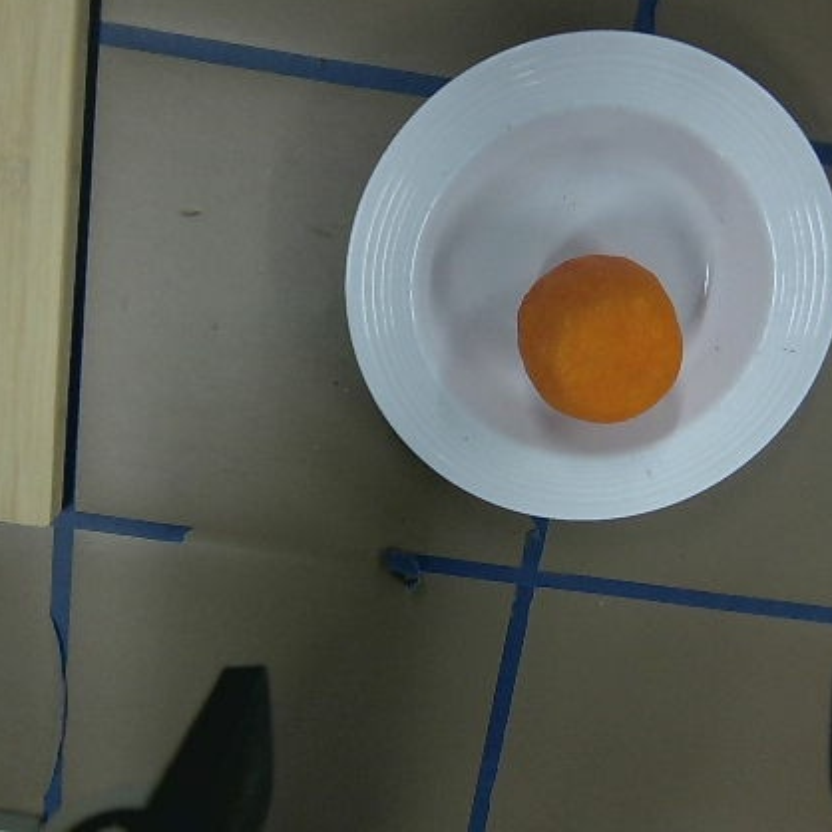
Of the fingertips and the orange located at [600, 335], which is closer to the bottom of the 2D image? the fingertips
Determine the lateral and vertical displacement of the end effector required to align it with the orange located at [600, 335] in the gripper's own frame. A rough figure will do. right: 4 centimetres / up: 4 centimetres
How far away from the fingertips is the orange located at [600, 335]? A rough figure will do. 23 centimetres
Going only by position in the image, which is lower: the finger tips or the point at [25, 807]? the point at [25, 807]
